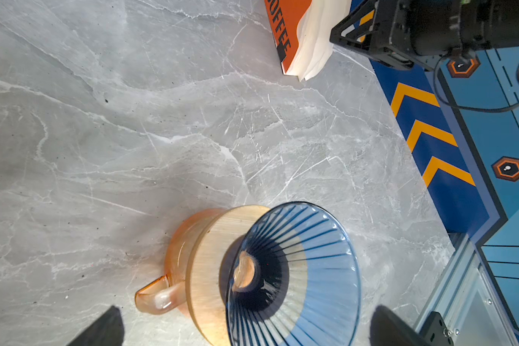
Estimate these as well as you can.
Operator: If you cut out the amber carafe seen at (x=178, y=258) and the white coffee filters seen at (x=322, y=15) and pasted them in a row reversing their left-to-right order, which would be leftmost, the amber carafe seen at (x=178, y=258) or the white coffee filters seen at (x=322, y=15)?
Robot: The white coffee filters.
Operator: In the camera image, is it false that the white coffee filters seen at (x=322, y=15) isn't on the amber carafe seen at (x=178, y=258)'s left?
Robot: No.
